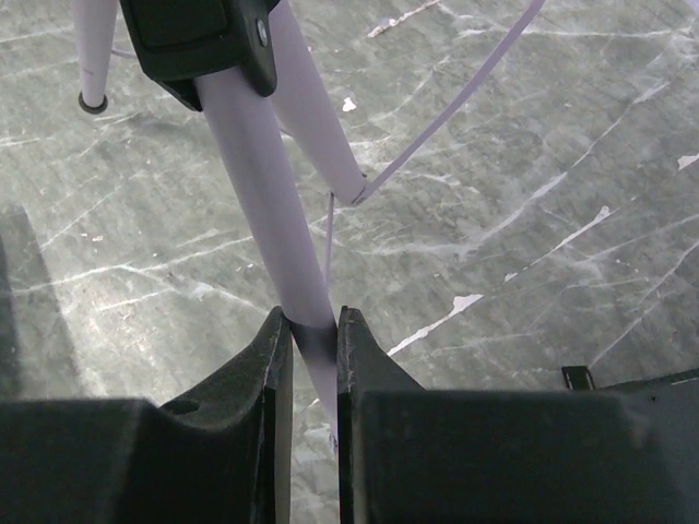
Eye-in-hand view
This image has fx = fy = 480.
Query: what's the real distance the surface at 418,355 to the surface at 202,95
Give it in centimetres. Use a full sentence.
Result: Taking depth into account, the surface at 418,355 and the surface at 202,95 are 27 cm apart.
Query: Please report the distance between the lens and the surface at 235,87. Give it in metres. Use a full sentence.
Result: The surface at 235,87 lies at roughly 0.09 m from the camera.
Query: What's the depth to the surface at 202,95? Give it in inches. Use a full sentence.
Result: The range from the camera to the surface at 202,95 is 4 in.
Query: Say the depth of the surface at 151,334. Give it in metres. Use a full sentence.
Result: From where the picture was taken, the surface at 151,334 is about 0.34 m away.
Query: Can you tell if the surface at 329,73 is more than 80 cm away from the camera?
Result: no
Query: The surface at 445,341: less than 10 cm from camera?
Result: no
